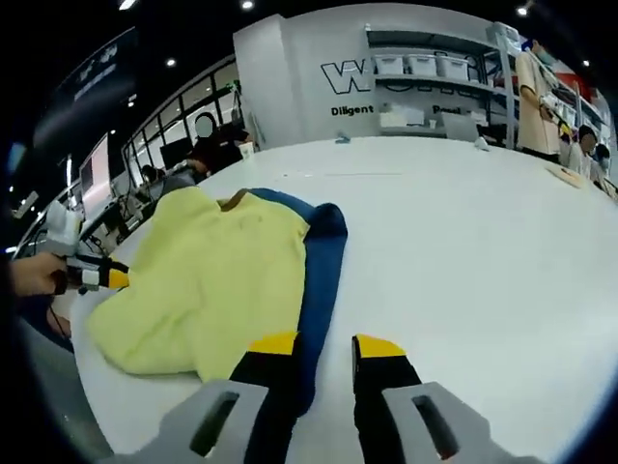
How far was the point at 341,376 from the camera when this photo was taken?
0.110 meters

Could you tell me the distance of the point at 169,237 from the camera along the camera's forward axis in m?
0.259

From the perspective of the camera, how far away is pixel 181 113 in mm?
2895

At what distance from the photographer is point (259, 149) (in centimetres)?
233.2

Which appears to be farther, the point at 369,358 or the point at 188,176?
the point at 188,176

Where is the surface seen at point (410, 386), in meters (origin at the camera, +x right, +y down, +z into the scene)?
(0.034, 0.054, 0.057)

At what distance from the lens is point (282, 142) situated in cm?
234.6

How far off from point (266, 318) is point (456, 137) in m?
1.875

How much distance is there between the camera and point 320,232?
0.768 feet

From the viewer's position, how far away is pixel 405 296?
153 millimetres

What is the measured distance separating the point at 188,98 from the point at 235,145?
2.777 meters

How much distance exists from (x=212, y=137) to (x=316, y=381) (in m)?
2.116

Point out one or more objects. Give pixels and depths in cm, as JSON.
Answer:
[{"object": "dark blue template", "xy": [323, 261], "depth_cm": 19.7}]

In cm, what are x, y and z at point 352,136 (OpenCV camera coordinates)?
(41.9, -134.0, 234.1)

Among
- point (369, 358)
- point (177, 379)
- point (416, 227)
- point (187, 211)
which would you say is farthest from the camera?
point (187, 211)

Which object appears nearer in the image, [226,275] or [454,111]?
[226,275]

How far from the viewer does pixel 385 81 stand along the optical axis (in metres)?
1.605

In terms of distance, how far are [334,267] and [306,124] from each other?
265.7cm
